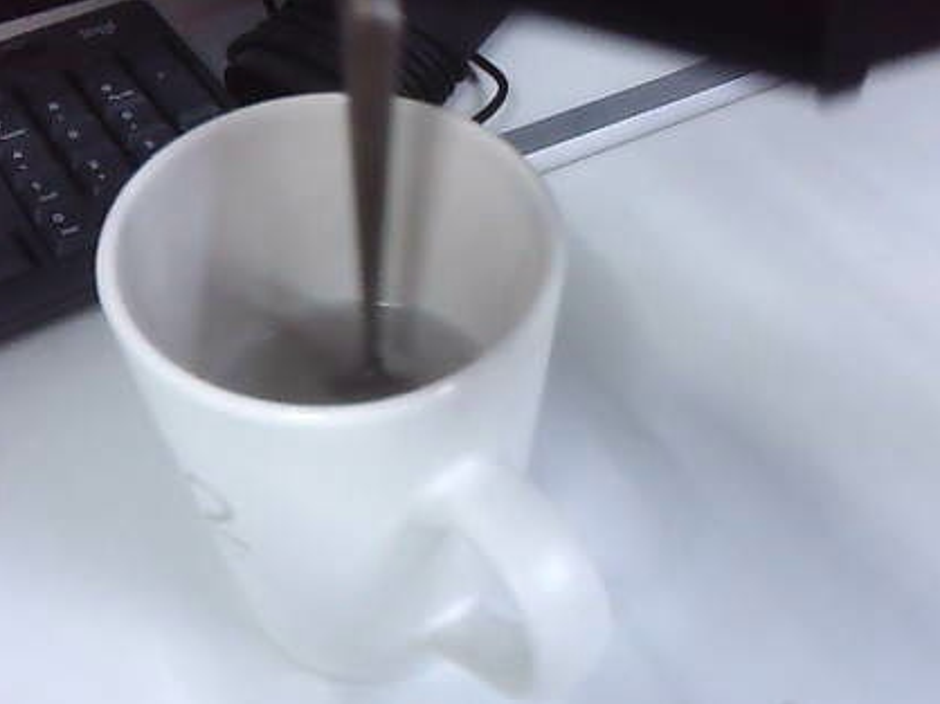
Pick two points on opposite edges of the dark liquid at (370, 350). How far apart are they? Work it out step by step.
True span ≈ 5.4 cm
Endpoints: (224, 367), (470, 340)
Apparent span = sqrt((470 - 224)^2 + (367 - 340)^2) = 247 px
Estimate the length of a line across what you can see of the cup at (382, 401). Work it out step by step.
True span ≈ 7.0 cm
Endpoints: (161, 429), (542, 381)
Apparent span = sqrt((542 - 161)^2 + (429 - 381)^2) = 384 px
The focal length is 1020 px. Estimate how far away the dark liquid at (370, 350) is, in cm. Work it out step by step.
Depth = focal length * true span / apparent span = 1020 * 5.4 / 247 = 22.3 cm
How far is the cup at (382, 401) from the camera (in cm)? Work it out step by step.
Depth = focal length * true span / apparent span = 1020 * 7.0 / 384 = 18.6 cm
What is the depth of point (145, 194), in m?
0.189
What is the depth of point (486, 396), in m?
0.175
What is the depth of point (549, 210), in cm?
18.8
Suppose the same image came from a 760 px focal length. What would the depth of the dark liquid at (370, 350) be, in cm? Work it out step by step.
Depth = focal length * true span / apparent span = 760 * 5.4 / 247 = 16.6 cm
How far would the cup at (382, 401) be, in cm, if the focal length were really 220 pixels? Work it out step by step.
Depth = focal length * true span / apparent span = 220 * 7.0 / 384 = 4.0 cm
